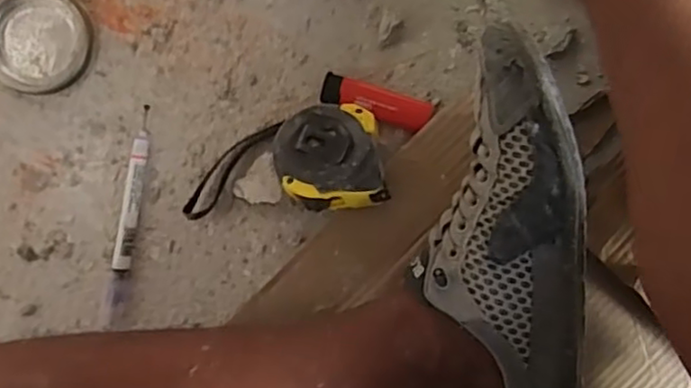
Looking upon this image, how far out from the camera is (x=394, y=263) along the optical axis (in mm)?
469

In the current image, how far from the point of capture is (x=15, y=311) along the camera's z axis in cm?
53.2

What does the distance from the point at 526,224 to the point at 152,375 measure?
222mm

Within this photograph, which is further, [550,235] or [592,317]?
[592,317]

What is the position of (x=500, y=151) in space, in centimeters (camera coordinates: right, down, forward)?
(9.1, -2.5, 36.5)

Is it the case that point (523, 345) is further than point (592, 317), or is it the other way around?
point (592, 317)

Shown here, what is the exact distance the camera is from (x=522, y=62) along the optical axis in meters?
0.35

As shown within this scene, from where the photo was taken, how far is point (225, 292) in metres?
0.50

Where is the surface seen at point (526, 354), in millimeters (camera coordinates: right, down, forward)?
(110, 97, 382)

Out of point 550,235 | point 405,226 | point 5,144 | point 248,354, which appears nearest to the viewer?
point 550,235

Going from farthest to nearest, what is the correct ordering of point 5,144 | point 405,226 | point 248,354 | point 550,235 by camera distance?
point 5,144, point 405,226, point 248,354, point 550,235

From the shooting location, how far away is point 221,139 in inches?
19.76

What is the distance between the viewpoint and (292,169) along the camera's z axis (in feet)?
1.45

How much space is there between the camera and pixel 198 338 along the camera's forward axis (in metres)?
0.42

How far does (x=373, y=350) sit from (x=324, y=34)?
9.01 inches

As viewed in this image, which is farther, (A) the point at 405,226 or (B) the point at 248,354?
(A) the point at 405,226

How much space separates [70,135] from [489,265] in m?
0.32

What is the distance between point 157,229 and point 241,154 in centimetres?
8.1

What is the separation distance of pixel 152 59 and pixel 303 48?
0.11 metres

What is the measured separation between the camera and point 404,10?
472mm

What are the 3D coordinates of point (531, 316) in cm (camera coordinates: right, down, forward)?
(11.3, 7.4, 37.9)

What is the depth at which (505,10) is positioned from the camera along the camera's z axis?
0.46 meters

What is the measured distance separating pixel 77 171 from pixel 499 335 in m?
0.33
